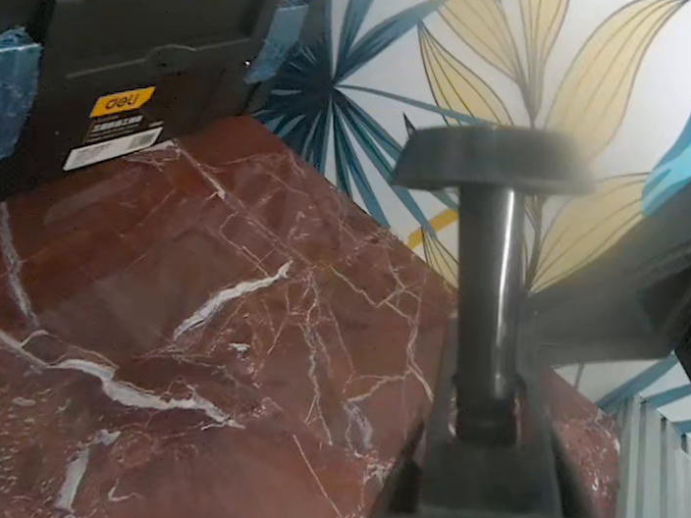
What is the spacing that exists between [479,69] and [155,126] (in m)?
0.294

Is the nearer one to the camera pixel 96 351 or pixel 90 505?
pixel 90 505

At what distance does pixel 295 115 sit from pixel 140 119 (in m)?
0.243

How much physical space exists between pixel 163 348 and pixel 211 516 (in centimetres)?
11.0

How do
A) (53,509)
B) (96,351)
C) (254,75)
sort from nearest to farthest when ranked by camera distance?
(53,509) → (96,351) → (254,75)

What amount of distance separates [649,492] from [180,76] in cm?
54.8

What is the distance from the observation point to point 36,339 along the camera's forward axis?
0.438 metres

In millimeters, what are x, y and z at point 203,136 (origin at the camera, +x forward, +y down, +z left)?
(628, -106, 120)

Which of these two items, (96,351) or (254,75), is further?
(254,75)

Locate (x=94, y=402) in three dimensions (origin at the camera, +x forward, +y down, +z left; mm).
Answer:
(429, 77, 140)

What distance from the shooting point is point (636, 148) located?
0.588 meters

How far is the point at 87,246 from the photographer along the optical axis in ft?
1.631

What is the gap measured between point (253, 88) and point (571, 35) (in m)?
0.300

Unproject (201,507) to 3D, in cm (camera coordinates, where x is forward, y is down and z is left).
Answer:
(41.8, 13.4, 7.7)

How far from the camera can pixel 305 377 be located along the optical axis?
1.689 feet

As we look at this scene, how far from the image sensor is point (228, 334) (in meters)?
0.505

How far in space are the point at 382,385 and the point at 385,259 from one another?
140 millimetres

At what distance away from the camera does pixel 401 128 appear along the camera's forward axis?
69.2 cm

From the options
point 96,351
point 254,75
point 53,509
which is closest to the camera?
point 53,509

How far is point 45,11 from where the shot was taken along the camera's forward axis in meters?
0.374

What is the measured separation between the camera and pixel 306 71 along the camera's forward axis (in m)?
0.712

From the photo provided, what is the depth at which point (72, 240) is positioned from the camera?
49.2cm
